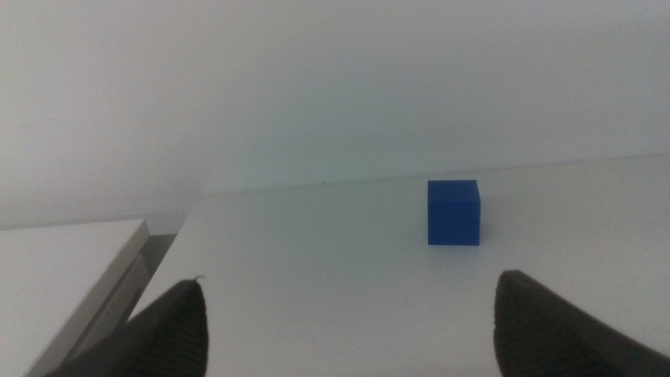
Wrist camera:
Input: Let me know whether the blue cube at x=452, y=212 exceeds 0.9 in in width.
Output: Yes
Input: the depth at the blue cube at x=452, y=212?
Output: 47.0 cm
